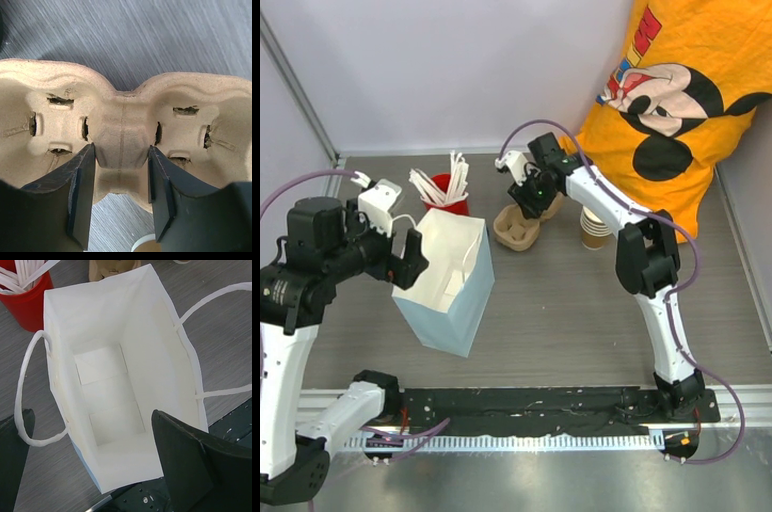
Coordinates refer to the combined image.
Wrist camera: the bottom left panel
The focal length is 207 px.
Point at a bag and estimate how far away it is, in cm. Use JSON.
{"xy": [112, 328], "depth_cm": 36.4}
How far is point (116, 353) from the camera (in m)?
0.47
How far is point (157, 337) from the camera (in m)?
0.26
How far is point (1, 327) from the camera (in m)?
0.47
